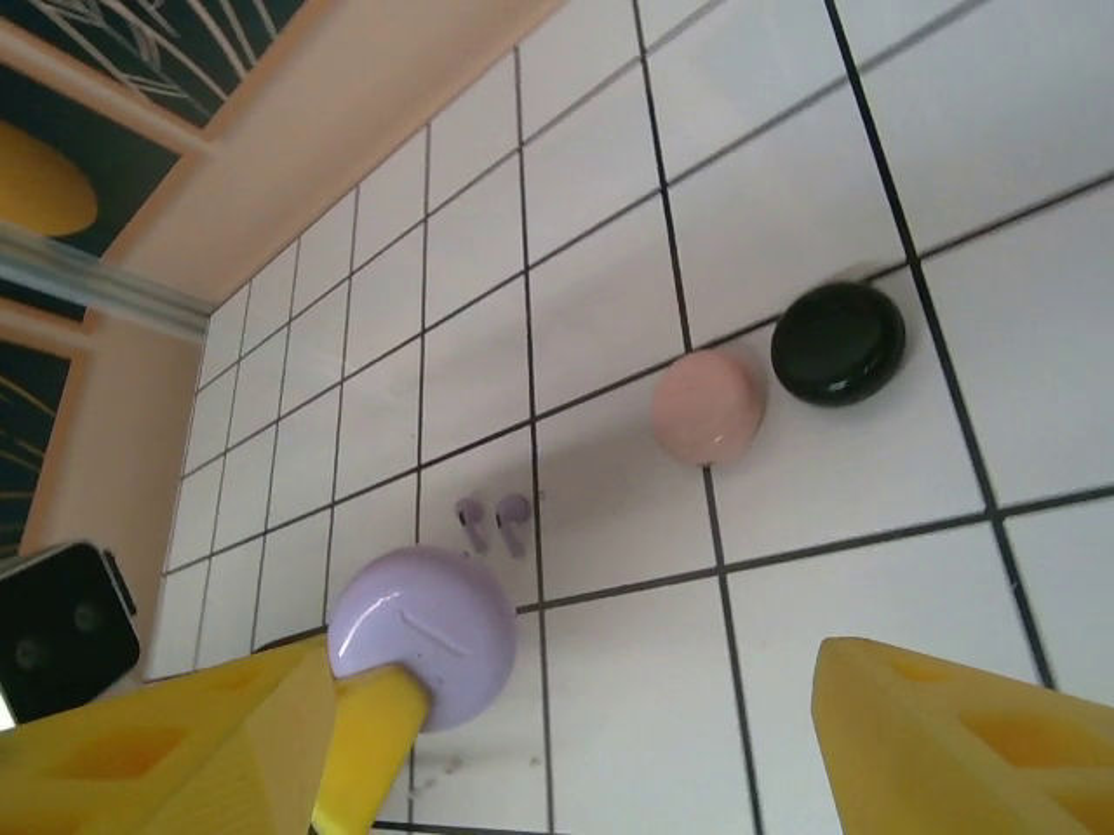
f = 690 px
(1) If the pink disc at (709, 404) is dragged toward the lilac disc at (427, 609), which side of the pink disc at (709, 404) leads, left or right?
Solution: Left
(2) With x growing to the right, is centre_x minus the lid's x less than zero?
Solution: Yes
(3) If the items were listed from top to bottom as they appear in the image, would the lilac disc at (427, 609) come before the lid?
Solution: No
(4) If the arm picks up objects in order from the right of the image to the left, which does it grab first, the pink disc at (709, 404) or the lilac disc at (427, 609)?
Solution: The pink disc
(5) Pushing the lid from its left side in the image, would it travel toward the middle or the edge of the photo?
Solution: The edge
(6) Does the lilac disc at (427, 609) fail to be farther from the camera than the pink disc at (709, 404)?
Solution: Yes
